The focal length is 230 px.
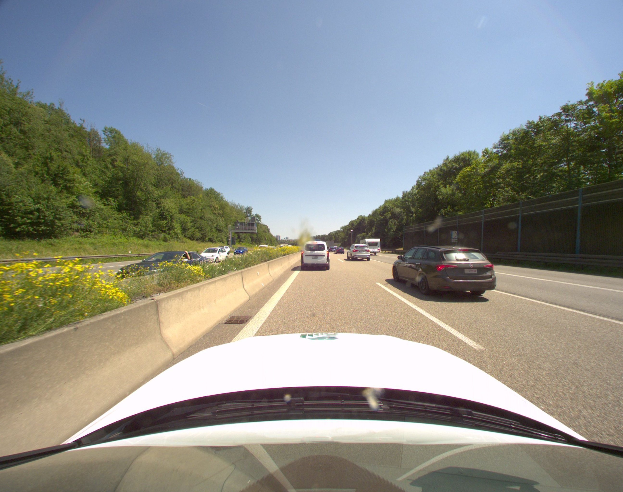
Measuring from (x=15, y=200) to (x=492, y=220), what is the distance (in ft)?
145

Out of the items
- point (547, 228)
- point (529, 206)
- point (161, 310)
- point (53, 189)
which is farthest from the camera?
point (53, 189)

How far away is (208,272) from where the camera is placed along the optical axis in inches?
238

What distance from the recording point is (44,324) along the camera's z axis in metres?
2.08

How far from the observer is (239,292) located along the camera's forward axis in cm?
621

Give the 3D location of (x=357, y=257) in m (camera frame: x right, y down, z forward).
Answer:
(3.92, 1.18, 22.25)

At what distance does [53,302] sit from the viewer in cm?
208

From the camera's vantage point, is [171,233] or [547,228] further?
[171,233]

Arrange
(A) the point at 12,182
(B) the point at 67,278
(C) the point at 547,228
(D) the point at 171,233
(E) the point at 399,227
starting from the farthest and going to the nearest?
(E) the point at 399,227 > (D) the point at 171,233 > (A) the point at 12,182 > (C) the point at 547,228 > (B) the point at 67,278

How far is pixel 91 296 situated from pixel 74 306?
0.17m

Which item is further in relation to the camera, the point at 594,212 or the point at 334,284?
the point at 594,212

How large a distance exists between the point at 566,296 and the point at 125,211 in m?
55.8

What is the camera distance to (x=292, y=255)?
780 inches

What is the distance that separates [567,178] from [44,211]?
4589 centimetres

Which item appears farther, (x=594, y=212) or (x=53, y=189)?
(x=53, y=189)

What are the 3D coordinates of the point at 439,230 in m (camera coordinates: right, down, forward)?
(15.90, -1.72, 30.01)

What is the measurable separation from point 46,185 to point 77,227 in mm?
5290

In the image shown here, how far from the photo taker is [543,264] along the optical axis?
15.6m

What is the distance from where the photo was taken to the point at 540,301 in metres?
6.13

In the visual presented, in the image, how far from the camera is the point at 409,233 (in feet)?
130

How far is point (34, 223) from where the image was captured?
23.4 meters

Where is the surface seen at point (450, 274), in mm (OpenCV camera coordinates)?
(3439, 757, 5943)

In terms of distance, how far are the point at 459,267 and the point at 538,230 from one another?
633 inches
